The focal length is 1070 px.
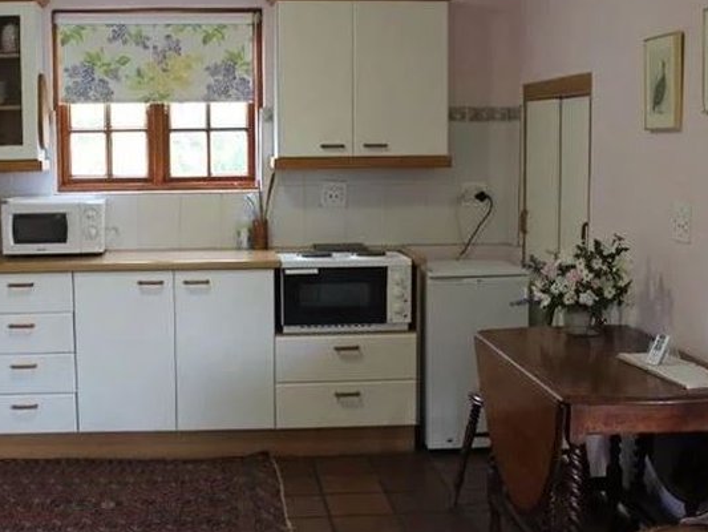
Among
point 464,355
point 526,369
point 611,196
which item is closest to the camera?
point 526,369

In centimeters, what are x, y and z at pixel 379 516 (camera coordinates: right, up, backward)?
(9, -93, -398)

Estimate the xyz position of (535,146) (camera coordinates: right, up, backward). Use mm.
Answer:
(798, 524, -4783)

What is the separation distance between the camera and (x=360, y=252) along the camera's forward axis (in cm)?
482

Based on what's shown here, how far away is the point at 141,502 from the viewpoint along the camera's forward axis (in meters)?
4.04

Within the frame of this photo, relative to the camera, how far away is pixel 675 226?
3.43m

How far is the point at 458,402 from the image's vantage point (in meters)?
4.66

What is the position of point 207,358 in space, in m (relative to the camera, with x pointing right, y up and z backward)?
(-0.62, -0.39, -4.53)

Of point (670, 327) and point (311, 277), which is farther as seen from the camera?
point (311, 277)

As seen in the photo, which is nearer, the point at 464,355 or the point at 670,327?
the point at 670,327

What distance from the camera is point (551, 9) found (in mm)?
4546

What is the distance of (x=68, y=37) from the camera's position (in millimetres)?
4818

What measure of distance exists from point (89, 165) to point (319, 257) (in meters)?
1.25

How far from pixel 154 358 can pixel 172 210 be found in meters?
0.81

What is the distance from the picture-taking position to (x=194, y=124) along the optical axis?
5.04 meters

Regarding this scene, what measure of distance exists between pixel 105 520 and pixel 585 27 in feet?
8.48

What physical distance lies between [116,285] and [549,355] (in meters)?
1.96

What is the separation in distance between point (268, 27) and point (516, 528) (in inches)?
98.4

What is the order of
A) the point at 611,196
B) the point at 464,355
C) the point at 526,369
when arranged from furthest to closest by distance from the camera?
the point at 464,355 → the point at 611,196 → the point at 526,369

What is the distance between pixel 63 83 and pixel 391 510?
2434mm

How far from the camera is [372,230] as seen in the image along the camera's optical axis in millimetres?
5097

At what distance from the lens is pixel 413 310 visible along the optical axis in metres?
4.67
